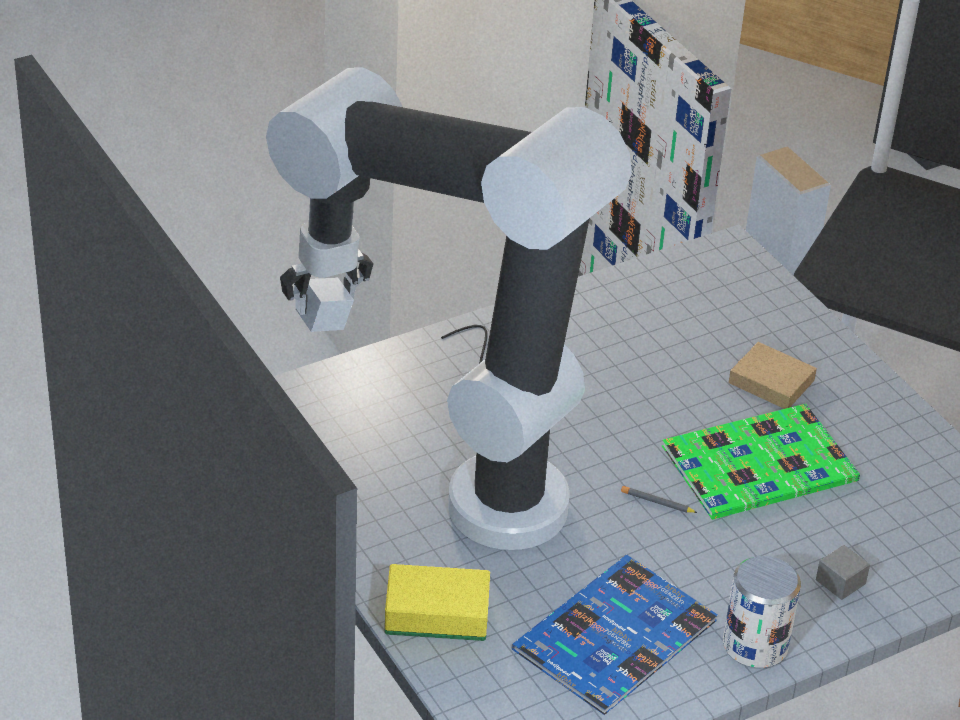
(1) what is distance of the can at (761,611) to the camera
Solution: 2.47 m
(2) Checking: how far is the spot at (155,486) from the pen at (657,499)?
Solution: 0.64 m
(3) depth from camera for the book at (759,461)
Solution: 2.77 m
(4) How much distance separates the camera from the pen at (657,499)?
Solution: 2.72 m
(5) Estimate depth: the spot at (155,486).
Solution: 2.42 m
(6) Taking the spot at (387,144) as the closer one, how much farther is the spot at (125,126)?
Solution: 2.46 m
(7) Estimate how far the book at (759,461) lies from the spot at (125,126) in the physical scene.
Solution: 2.50 m
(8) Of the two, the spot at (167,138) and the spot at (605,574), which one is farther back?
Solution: the spot at (167,138)
